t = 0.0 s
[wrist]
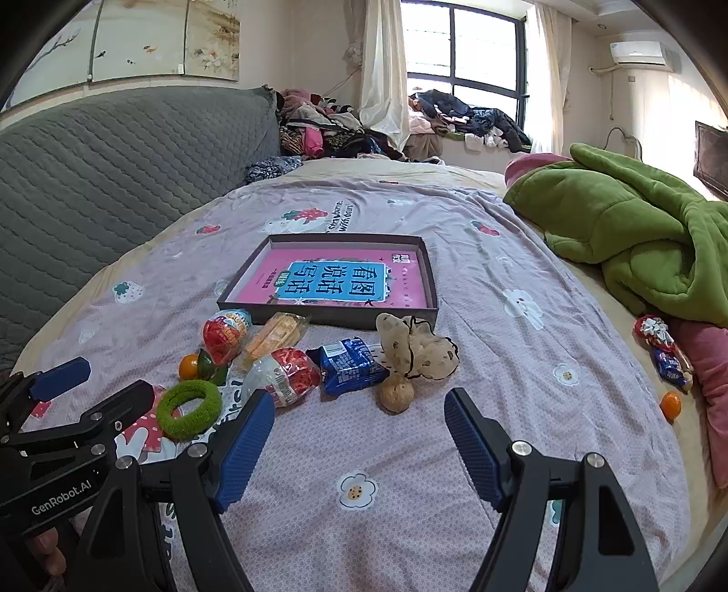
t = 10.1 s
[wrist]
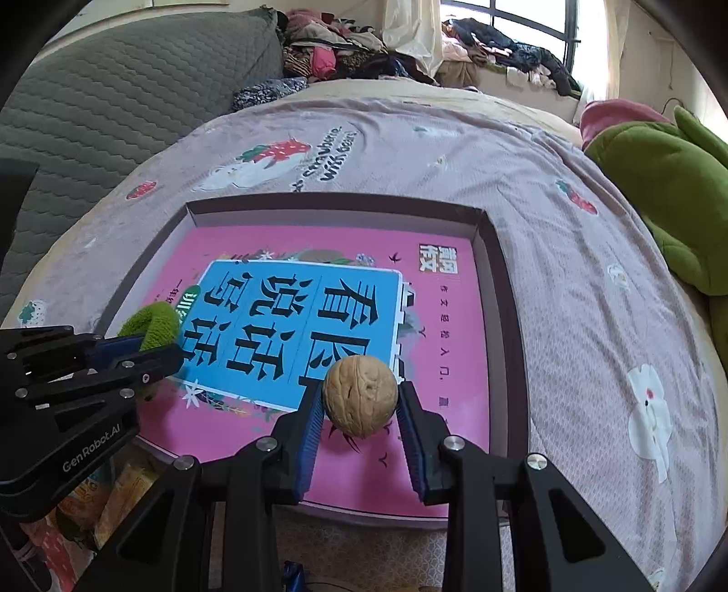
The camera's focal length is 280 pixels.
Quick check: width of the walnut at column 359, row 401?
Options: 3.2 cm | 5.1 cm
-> 3.2 cm
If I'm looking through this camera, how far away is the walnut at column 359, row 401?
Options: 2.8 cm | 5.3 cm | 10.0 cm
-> 10.0 cm
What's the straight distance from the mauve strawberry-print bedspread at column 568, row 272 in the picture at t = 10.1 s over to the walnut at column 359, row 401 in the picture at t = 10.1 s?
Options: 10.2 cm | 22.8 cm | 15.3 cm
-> 22.8 cm
